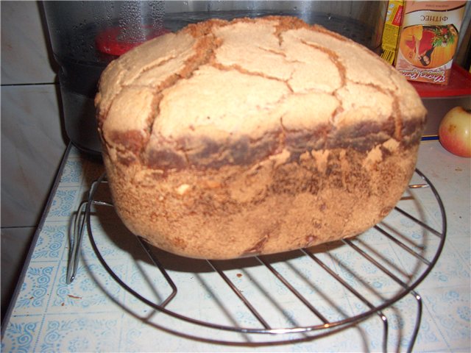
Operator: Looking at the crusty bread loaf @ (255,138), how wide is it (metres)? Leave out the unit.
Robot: 0.190
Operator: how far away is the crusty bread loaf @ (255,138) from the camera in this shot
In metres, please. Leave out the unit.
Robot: 0.347
